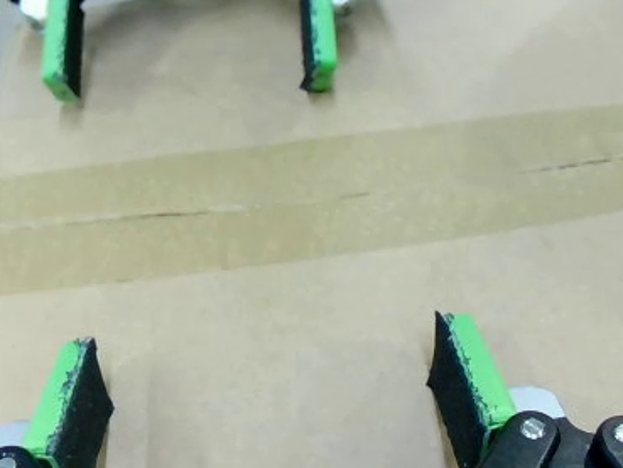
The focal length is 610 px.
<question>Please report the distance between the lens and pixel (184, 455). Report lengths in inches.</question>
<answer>5.7 inches</answer>
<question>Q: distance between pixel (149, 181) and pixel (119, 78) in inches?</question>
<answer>2.2 inches</answer>
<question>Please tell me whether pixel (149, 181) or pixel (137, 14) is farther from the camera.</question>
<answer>Pixel (137, 14)</answer>
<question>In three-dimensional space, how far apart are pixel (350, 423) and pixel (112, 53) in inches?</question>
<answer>6.9 inches</answer>
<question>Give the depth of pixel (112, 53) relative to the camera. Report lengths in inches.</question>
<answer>9.3 inches</answer>
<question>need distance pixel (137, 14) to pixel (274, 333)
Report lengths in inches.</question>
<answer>6.5 inches</answer>
